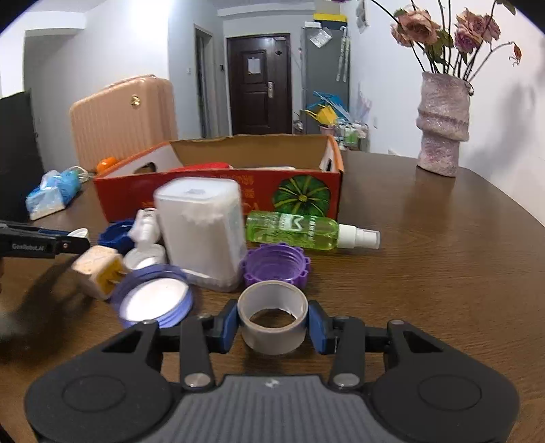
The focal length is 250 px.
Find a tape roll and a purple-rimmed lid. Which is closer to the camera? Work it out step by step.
Tape roll: at (273, 294), depth ≈ 15.4 cm
Purple-rimmed lid: at (286, 263), depth ≈ 20.0 cm
Depths: 15.4 < 20.0
Closer: tape roll
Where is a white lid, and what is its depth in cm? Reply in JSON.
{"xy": [150, 300], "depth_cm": 18.1}
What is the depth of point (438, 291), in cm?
18.6
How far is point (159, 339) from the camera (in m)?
0.083
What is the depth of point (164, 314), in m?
0.163
